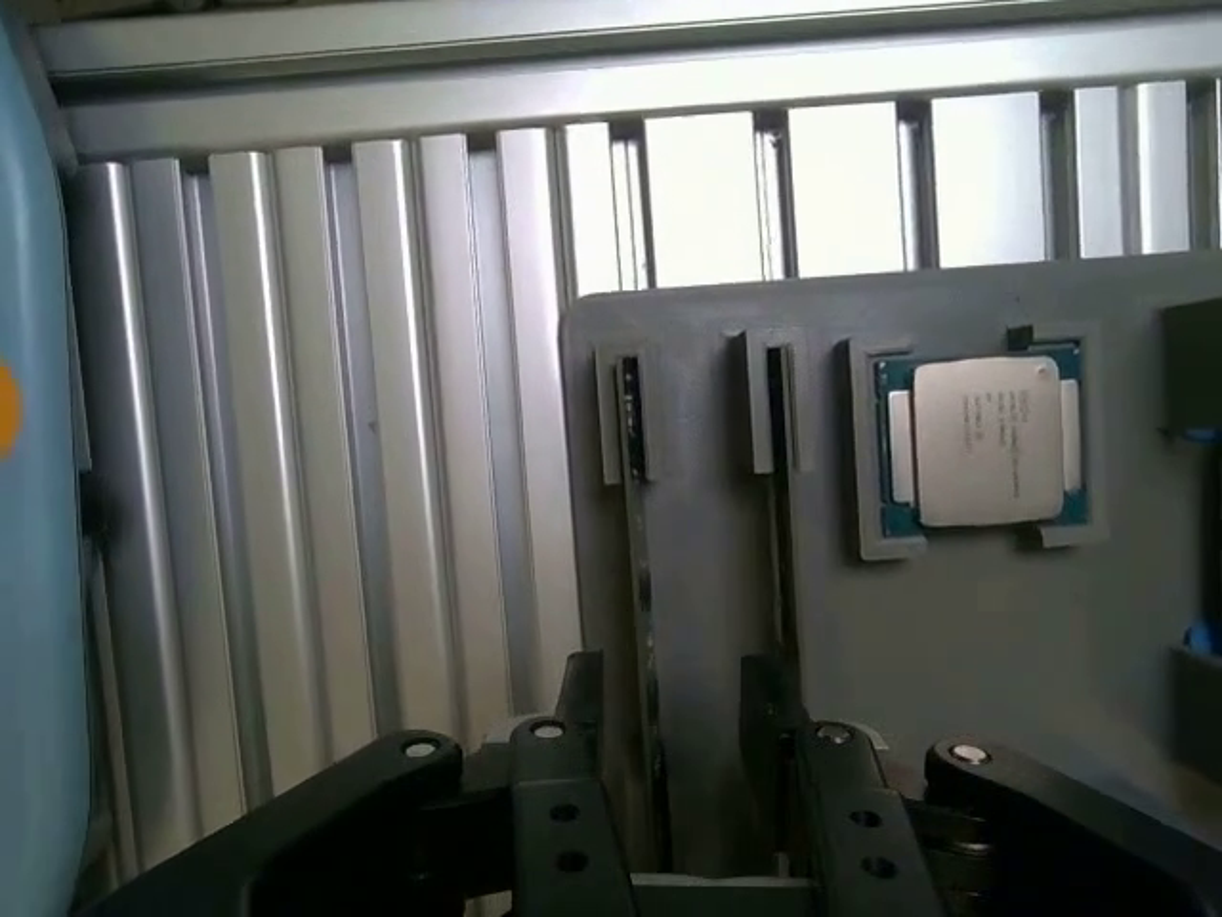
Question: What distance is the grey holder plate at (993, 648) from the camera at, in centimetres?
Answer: 20.5 cm

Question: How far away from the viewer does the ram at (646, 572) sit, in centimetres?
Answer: 20.3 cm

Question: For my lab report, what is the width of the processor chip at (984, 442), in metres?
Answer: 0.037 m

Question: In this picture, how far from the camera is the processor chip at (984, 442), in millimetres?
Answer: 188 mm

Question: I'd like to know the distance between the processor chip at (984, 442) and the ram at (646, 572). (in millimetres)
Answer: 92 mm

